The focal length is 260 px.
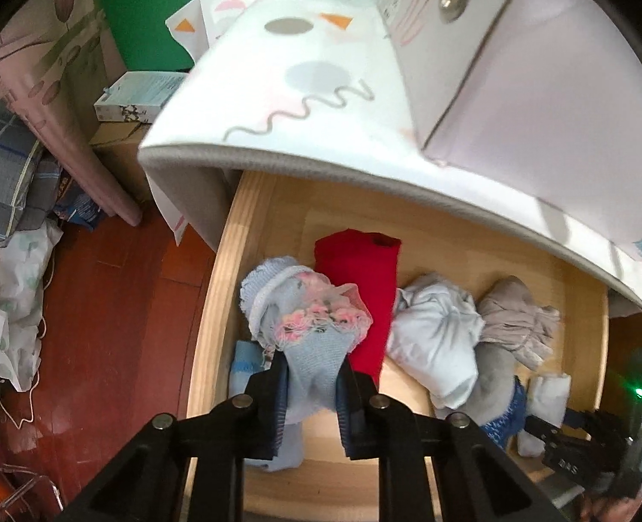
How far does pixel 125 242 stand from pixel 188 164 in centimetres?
59.9

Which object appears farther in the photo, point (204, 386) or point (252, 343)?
point (252, 343)

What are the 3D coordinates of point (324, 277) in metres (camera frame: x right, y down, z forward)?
(0.002, 0.009, 0.142)

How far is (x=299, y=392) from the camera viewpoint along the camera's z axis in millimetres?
100

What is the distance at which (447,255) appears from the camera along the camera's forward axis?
234 mm

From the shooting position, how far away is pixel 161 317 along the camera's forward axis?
47.9cm

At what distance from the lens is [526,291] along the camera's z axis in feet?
0.66

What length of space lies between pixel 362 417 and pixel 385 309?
105 mm

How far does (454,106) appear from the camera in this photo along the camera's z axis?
0.07 m

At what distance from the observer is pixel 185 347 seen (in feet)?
1.53

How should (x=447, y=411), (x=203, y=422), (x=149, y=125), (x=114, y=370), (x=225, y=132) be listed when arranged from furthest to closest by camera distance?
(x=114, y=370) → (x=149, y=125) → (x=447, y=411) → (x=225, y=132) → (x=203, y=422)

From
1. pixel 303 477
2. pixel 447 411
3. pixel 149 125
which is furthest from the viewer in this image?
pixel 149 125

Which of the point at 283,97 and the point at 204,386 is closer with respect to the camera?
the point at 283,97

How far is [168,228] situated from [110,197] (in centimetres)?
17.3

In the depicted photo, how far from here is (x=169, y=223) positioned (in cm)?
19.9

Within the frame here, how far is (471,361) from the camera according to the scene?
162mm

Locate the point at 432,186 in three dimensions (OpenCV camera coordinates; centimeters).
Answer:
(4.1, -2.8, 8.9)

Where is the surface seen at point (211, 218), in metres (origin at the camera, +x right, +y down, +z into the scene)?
(-0.072, -0.029, 0.162)

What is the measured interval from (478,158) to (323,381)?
0.11 m

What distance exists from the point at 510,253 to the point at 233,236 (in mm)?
287

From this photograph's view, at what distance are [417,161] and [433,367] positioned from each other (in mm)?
142

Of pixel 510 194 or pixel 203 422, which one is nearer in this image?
pixel 203 422

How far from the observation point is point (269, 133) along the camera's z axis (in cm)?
8.8
